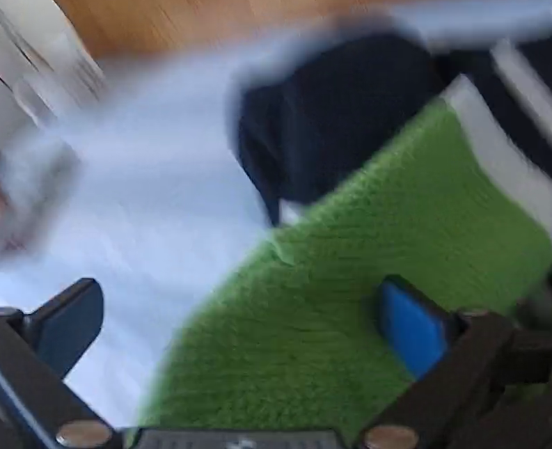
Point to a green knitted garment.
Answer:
(389, 245)

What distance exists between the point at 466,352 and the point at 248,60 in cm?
59.5

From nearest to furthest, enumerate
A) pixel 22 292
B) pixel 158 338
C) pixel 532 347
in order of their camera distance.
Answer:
1. pixel 532 347
2. pixel 158 338
3. pixel 22 292

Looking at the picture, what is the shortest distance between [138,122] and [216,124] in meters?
0.165

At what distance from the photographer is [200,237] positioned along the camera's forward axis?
1.627ft

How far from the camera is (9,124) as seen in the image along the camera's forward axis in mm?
852

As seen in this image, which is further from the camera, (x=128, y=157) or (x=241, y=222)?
(x=128, y=157)

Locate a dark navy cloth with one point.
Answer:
(319, 127)

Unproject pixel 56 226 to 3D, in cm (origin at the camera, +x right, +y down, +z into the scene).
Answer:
(-29.5, 0.6, 65.9)

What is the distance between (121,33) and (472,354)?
27.64 inches

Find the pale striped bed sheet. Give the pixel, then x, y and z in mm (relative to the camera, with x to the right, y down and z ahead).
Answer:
(145,203), at (-148, -23, 579)

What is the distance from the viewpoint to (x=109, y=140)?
28.46 inches

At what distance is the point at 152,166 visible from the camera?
0.618 meters

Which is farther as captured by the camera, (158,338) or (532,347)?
(158,338)

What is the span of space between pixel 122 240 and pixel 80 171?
214 mm

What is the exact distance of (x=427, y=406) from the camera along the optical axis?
68 mm

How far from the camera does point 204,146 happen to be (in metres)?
0.585

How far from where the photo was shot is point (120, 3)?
619 millimetres

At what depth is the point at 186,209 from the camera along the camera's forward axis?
1.752ft

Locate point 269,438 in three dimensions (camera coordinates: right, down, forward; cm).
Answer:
(-0.1, 2.7, 6.1)
